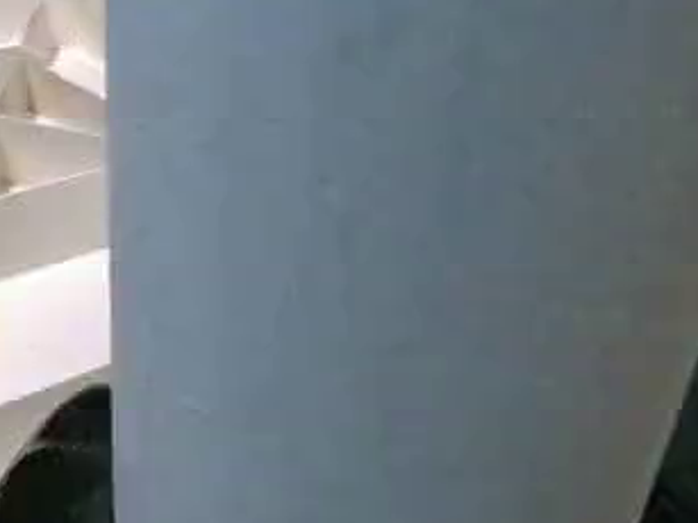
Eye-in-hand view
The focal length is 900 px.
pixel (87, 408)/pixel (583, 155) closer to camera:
pixel (583, 155)
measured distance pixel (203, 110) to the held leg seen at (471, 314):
0.018 m
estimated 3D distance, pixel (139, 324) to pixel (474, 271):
0.022 m
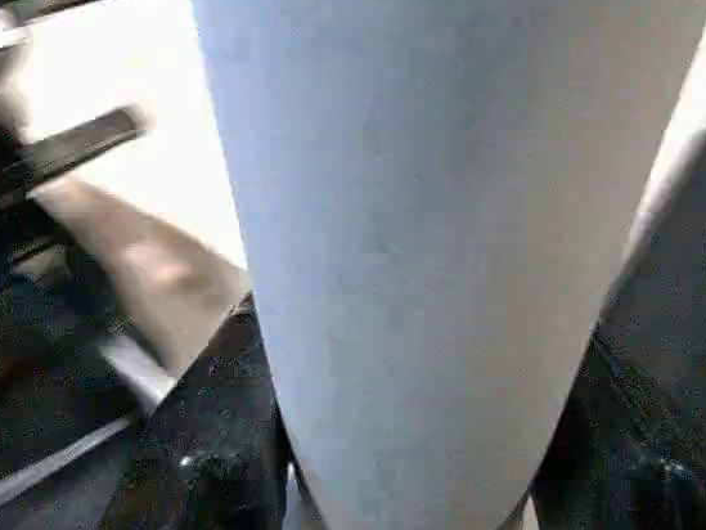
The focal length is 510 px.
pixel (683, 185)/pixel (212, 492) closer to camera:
pixel (212, 492)
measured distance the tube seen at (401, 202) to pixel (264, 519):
0.047 m
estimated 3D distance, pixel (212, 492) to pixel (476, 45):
0.056 m
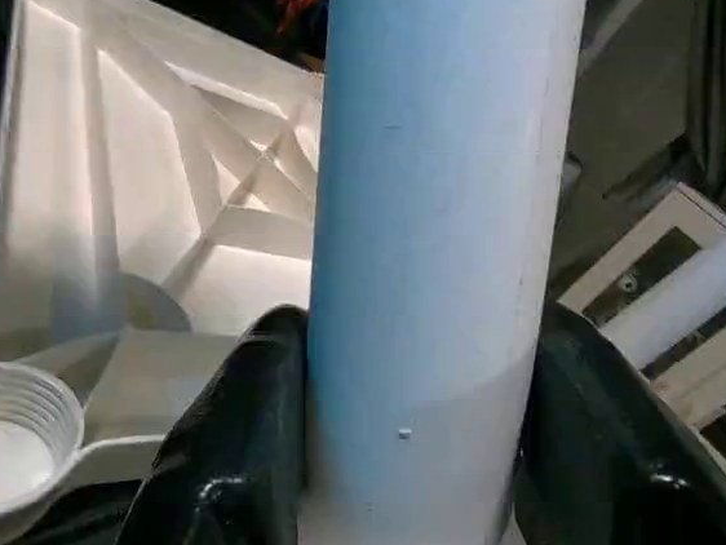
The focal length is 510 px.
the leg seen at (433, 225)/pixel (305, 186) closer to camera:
the leg seen at (433, 225)
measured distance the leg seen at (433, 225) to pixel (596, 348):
0.033 m
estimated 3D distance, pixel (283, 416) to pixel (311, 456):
0.016 m
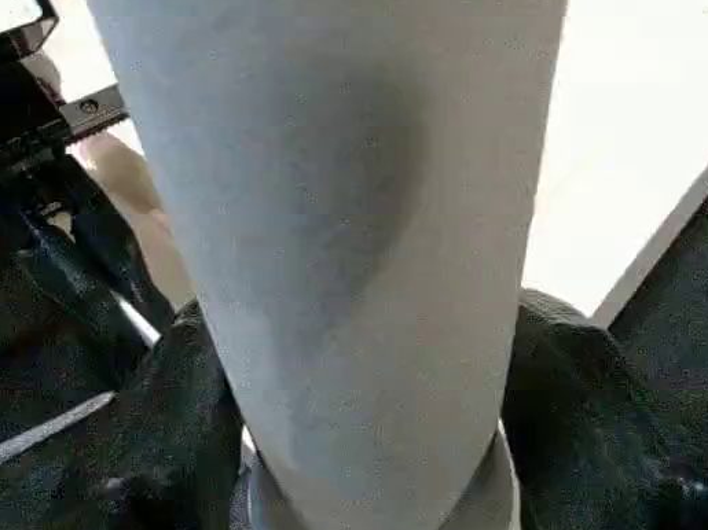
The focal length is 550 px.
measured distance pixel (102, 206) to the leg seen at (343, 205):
0.159 m
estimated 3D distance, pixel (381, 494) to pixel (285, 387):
0.024 m
